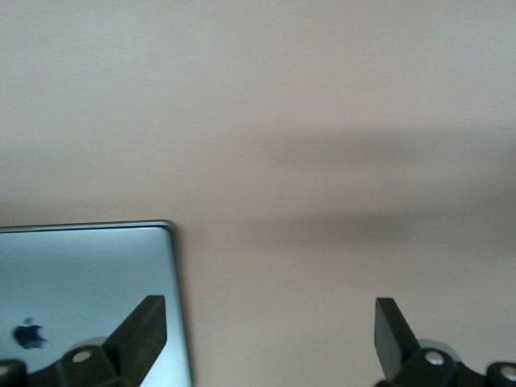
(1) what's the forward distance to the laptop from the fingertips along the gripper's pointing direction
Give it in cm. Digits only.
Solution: 17.7
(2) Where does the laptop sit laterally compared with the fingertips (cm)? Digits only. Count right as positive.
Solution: -20.7
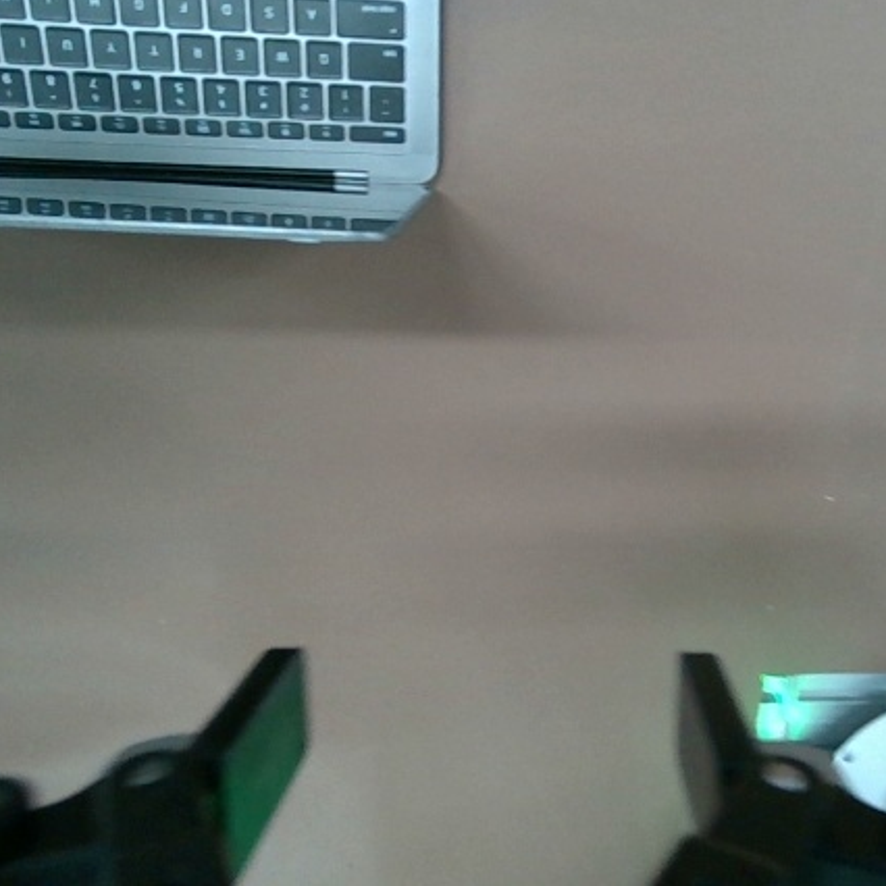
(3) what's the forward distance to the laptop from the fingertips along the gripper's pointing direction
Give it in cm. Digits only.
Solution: 22.4
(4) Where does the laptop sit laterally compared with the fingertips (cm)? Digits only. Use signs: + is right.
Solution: -18.6
